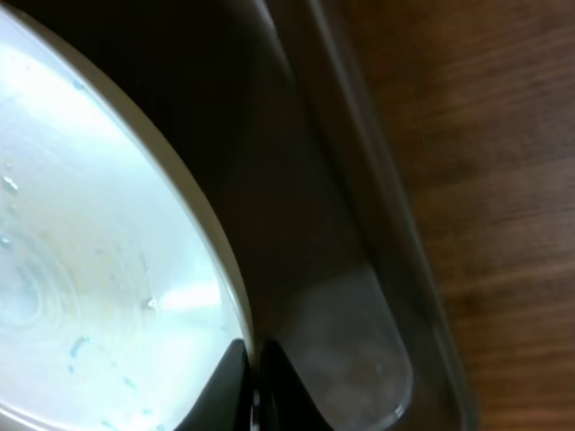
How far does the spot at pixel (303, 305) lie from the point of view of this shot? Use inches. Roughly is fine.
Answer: 4
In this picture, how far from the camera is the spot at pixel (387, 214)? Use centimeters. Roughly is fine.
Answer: 9
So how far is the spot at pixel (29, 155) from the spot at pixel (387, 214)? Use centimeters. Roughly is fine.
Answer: 9
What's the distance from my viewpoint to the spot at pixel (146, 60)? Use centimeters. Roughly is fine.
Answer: 8
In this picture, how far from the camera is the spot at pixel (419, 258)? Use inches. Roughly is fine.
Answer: 4
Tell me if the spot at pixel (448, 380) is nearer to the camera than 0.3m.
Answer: Yes
